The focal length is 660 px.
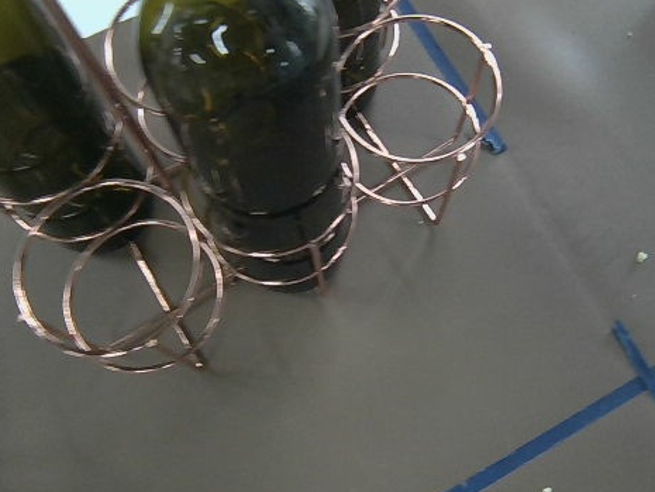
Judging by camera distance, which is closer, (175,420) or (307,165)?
(307,165)

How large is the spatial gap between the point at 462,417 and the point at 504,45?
0.264 m

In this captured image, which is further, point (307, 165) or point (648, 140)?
point (648, 140)

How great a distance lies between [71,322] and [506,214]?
11.19 inches

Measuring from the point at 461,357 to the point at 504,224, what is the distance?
0.094m

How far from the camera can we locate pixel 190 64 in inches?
9.24

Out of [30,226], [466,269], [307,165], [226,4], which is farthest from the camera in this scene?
[466,269]

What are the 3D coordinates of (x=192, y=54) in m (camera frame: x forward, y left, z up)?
(0.233, 0.047, 0.067)

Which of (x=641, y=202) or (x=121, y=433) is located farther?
(x=641, y=202)

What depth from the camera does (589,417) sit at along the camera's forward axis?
39.3cm

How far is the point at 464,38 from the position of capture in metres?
0.472

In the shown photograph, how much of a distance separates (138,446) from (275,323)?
0.357 ft

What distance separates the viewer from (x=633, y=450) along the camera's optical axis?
0.387 m

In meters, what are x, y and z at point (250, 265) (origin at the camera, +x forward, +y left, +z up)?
(0.378, 0.044, -0.011)

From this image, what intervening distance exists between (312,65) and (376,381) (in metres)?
0.221

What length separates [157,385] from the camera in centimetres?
40.4

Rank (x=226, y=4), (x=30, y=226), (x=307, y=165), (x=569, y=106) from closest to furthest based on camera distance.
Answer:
(x=226, y=4) → (x=307, y=165) → (x=30, y=226) → (x=569, y=106)

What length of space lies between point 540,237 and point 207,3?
0.282 meters

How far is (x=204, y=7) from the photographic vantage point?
0.226 metres

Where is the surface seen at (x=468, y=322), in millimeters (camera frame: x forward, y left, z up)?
(412, -89, -48)

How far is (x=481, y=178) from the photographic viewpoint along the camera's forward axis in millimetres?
441

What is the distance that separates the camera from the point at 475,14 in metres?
0.478

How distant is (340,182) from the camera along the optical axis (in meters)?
0.340
